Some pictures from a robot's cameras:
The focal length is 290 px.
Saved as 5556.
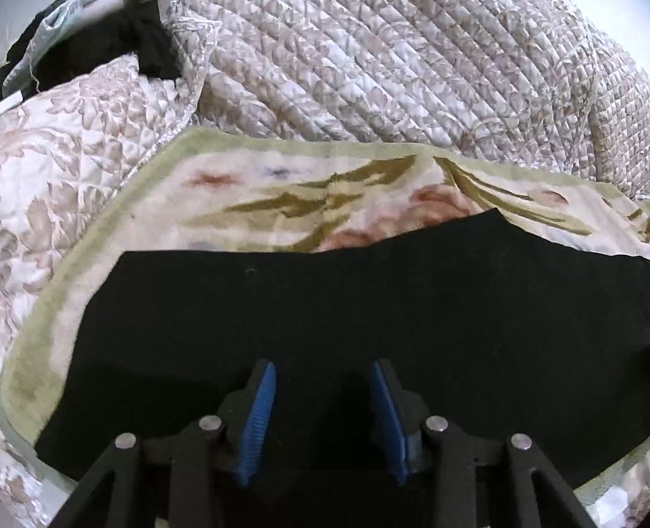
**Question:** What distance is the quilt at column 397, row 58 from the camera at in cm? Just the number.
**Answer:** 39.8

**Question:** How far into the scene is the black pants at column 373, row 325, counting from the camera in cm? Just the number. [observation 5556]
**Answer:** 15.2

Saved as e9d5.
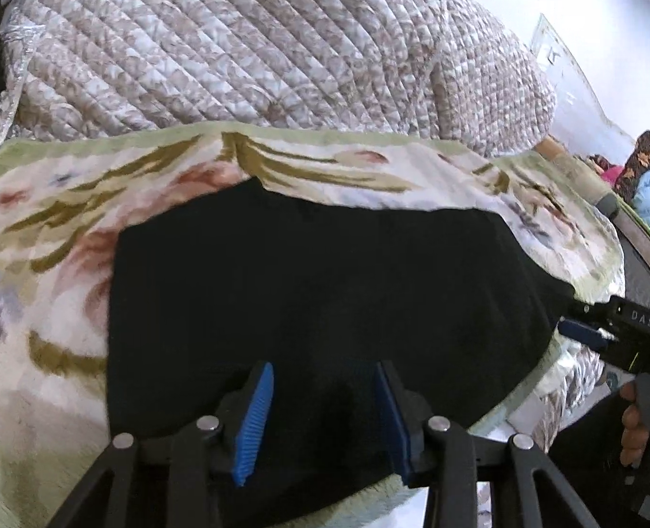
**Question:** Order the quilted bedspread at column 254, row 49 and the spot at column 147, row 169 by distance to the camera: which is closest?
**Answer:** spot at column 147, row 169

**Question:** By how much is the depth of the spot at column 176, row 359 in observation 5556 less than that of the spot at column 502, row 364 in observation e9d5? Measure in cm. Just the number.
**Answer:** 4.2

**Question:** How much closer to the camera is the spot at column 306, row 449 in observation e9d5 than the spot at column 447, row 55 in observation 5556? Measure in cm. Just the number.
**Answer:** 27.7

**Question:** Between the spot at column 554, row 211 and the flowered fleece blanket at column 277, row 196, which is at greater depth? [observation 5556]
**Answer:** spot at column 554, row 211

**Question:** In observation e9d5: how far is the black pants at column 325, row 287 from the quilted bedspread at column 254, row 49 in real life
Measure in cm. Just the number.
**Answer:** 44.1

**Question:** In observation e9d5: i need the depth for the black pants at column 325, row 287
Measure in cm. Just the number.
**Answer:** 18.0

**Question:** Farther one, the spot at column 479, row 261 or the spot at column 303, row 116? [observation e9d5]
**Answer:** spot at column 303, row 116

